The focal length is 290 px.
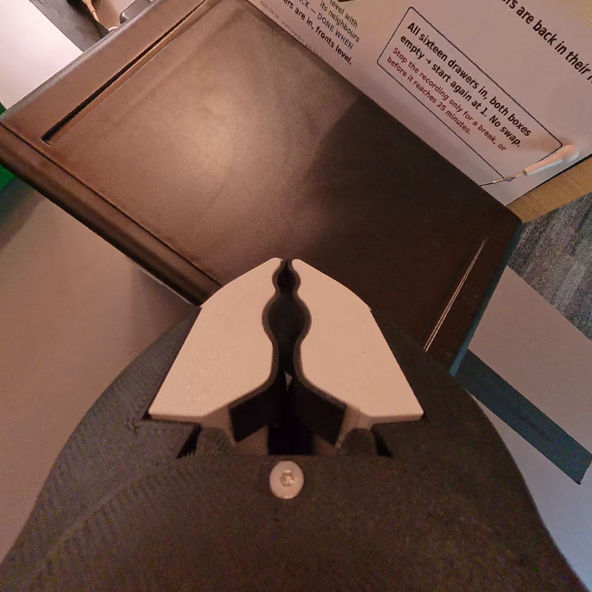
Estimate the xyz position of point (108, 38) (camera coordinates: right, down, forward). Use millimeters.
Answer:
(-99, -136, 140)

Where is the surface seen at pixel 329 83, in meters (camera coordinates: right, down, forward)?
(0.019, -0.129, 0.167)

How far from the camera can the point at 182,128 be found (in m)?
0.143

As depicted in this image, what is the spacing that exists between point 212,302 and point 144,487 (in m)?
0.057

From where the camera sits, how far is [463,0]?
154mm

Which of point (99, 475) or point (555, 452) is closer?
point (99, 475)

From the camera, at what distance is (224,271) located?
13.9 cm

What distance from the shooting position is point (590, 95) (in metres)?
0.155

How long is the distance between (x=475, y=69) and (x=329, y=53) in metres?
0.103

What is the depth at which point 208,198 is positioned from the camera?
14.2cm

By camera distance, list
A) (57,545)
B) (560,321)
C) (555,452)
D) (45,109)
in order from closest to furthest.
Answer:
1. (57,545)
2. (45,109)
3. (555,452)
4. (560,321)

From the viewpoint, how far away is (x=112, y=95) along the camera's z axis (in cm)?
13.7

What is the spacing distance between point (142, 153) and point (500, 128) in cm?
21.9

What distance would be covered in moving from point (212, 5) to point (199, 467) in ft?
0.745

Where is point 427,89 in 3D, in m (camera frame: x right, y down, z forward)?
(0.089, -0.142, 0.192)

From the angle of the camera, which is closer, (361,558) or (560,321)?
(361,558)

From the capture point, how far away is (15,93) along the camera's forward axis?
1.048 ft

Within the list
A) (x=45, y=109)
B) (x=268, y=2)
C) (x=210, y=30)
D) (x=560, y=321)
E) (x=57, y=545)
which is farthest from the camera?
(x=560, y=321)

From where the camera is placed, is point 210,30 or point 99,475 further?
point 210,30

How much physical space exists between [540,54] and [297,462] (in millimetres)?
232

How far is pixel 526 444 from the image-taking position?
41.3 cm

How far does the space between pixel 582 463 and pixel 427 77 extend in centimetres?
54.5

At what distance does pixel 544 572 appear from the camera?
4.7cm
